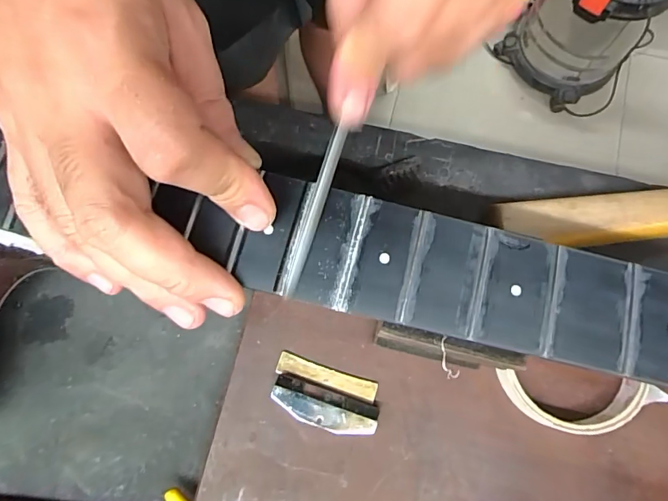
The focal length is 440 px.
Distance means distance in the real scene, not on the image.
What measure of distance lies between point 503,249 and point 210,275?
11.7 cm

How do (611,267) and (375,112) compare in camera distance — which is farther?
(375,112)

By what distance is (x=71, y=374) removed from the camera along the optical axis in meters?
0.30

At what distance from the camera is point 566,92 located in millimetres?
1113

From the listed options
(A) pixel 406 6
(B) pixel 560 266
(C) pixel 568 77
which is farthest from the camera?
(C) pixel 568 77

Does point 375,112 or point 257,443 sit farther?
point 375,112

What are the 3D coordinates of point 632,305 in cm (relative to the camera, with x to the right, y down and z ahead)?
(11.8, 2.2, 16.7)

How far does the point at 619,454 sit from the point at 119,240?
286mm

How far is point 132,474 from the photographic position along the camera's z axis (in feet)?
0.93

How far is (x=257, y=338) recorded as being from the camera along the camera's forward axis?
27.6 cm

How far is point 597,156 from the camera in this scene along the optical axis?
1145mm

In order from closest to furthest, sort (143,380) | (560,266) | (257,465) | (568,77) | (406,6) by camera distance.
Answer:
1. (406,6)
2. (560,266)
3. (257,465)
4. (143,380)
5. (568,77)

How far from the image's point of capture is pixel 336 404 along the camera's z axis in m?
0.25

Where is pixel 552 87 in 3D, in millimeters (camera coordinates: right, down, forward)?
(576, -428, 1126)

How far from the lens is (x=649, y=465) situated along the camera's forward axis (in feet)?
0.81

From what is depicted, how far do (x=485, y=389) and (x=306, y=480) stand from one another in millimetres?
119

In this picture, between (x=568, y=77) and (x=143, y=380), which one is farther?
(x=568, y=77)

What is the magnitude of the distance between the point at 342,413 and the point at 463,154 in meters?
0.21

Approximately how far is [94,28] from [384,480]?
0.841ft

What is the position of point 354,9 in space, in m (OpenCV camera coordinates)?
(0.008, -0.097, 0.176)

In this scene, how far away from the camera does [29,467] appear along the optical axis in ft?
0.95

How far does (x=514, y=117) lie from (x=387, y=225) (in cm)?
115.8

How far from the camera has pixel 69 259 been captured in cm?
17.6
